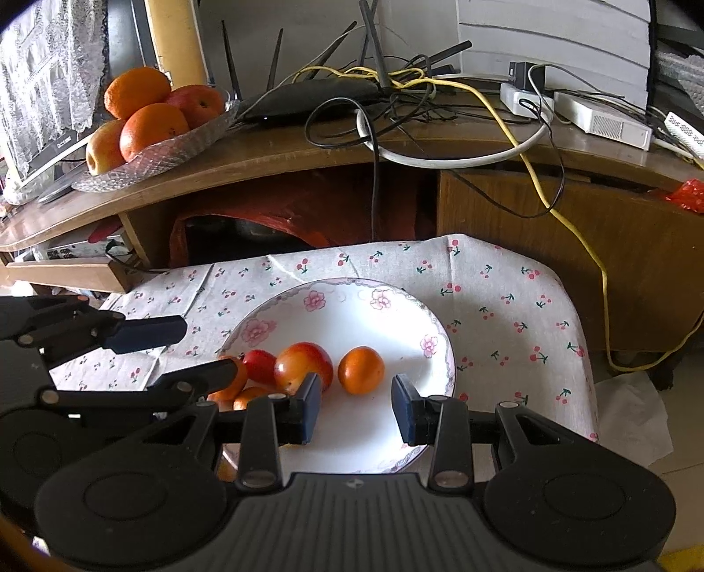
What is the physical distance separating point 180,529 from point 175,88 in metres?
0.56

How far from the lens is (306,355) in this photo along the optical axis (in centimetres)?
21.9

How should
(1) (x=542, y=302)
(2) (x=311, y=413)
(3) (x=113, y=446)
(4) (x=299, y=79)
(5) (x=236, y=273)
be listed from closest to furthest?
(3) (x=113, y=446)
(2) (x=311, y=413)
(1) (x=542, y=302)
(5) (x=236, y=273)
(4) (x=299, y=79)

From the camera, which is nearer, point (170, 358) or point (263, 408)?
point (263, 408)

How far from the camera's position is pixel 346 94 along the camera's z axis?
335 millimetres

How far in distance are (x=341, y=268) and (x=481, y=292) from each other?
136 mm

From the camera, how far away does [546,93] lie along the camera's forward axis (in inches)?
12.37

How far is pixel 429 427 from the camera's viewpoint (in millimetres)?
93

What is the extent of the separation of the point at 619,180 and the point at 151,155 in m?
0.47

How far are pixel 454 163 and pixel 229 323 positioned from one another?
255 mm

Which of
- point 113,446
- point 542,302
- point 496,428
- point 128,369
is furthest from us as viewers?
point 128,369

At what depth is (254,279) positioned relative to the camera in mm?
351

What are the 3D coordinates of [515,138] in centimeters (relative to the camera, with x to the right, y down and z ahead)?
(14.1, -14.6, 23.5)

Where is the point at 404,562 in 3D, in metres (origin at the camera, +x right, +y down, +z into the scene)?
(0.007, 0.037, 0.037)

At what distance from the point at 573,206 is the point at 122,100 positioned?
512 mm

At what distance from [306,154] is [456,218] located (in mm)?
152

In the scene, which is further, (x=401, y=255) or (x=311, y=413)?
(x=401, y=255)

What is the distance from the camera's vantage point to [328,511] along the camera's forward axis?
48mm

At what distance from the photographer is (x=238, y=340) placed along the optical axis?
0.840 feet

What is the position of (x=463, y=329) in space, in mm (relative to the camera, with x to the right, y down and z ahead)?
(90, 20, 261)

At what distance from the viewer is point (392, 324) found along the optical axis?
26.1 cm

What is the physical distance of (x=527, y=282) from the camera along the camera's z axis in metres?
0.26

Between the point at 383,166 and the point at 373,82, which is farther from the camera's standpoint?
the point at 383,166
